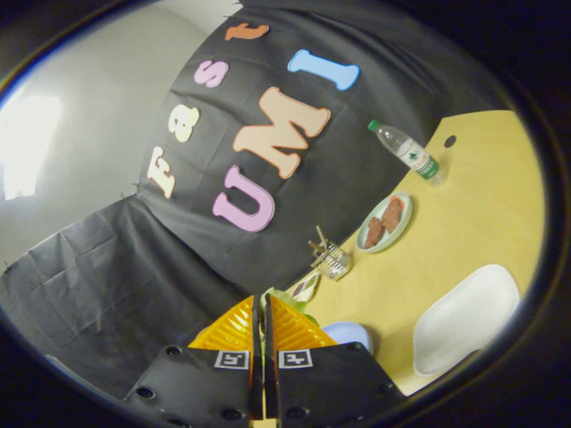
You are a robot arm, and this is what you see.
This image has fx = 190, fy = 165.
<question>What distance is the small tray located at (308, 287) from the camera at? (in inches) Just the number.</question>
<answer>25.7</answer>
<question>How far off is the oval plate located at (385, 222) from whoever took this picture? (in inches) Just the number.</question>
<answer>19.0</answer>
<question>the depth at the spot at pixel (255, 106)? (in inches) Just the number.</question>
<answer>29.5</answer>
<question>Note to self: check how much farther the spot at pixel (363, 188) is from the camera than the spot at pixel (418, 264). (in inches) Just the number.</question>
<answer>17.8</answer>
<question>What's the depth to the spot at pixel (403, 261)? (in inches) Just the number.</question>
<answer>13.0</answer>
